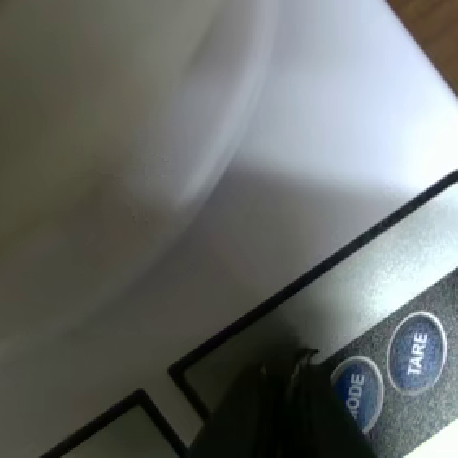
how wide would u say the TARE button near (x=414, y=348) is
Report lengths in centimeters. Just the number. 1.1
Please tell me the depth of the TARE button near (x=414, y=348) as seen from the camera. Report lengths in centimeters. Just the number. 9.6
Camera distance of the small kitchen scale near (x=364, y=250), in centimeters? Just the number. 9.6
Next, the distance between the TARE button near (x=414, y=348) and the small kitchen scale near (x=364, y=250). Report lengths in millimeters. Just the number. 20
